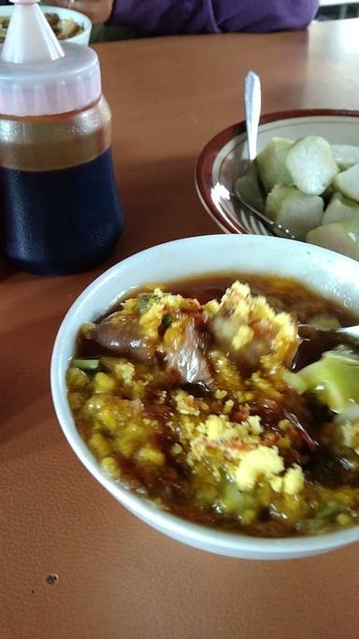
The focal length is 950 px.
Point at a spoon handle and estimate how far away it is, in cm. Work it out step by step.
Location: (251, 110)
Edges: (251, 71), (251, 160)
Apparent size = 160 - 71 = 89 px
Actual size ≈ 6.9 cm
Depth = focal length · actual size / apparent size = 950 · 6.9 / 89 = 73.7 cm
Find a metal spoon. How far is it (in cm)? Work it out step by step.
Location: (252, 153)
Edges: (247, 73), (275, 234)
Apparent size = √((275 - 247)² + (234 - 73)²) = 163 px
Actual size ≈ 12.6 cm
Depth = focal length · actual size / apparent size = 950 · 12.6 / 163 = 73.4 cm
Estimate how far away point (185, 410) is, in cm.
51.9
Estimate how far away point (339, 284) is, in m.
0.585
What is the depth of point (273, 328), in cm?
54.9
